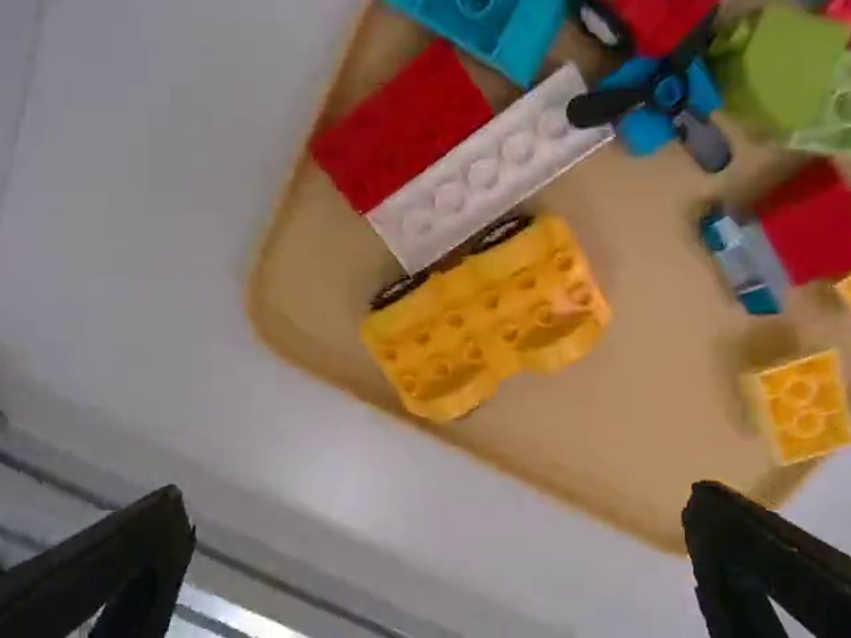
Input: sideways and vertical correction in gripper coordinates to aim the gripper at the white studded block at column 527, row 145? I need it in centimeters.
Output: Move the gripper 3.5 centimeters right and 4.6 centimeters up.
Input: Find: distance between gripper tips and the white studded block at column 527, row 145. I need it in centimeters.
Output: 15.3 centimeters, roughly.
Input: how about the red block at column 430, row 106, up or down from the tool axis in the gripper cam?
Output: Up in the wrist-cam view.
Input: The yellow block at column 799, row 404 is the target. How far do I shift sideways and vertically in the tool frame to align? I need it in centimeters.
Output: In the gripper's frame, pointing the fingers straight at the yellow block at column 799, row 404 calls for a shift of 15.6 centimeters right and 5.6 centimeters down.
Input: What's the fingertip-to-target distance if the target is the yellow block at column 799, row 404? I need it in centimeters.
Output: Estimated at 20.2 centimeters.
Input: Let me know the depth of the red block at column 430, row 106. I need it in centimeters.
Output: It's about 19.8 centimeters away.
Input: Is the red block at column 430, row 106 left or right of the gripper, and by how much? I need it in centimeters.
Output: Estimate: 0.3 centimeters left.
